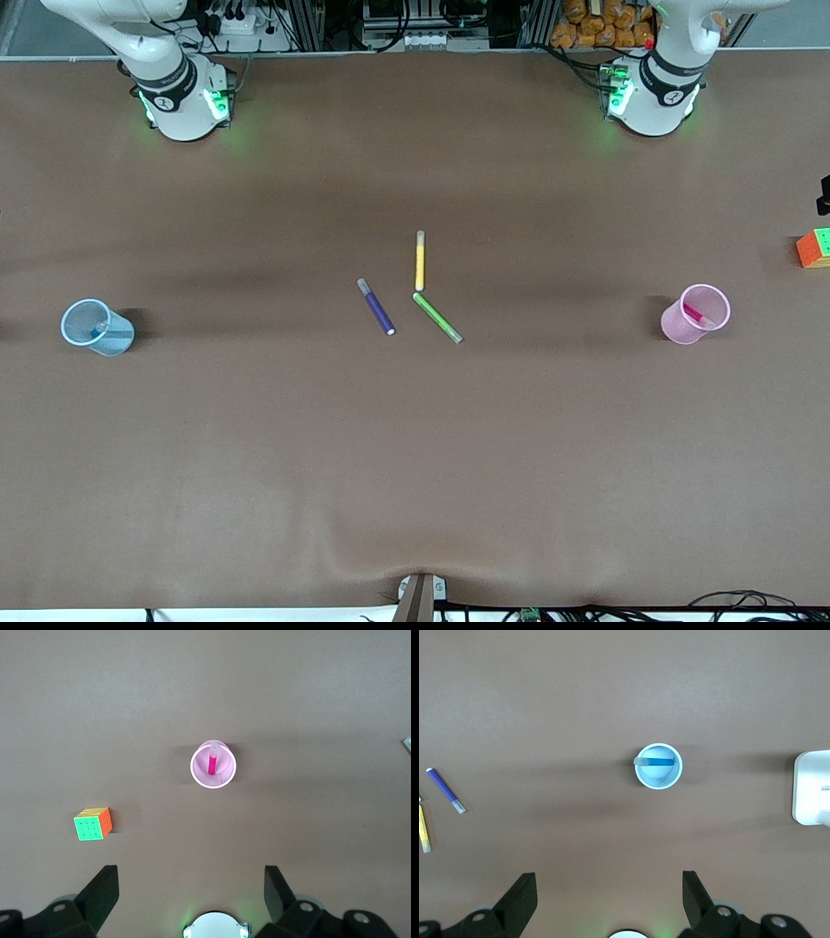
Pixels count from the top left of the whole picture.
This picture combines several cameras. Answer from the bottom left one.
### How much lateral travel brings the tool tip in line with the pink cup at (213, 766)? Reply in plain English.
To line the gripper up with the pink cup at (213, 766), it needs to move 2.3 cm right.

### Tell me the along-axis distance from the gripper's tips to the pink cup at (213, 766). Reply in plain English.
Ignoring sideways offset, the pink cup at (213, 766) is ahead of the fingertips along the gripper's pointing direction by 38.8 cm.

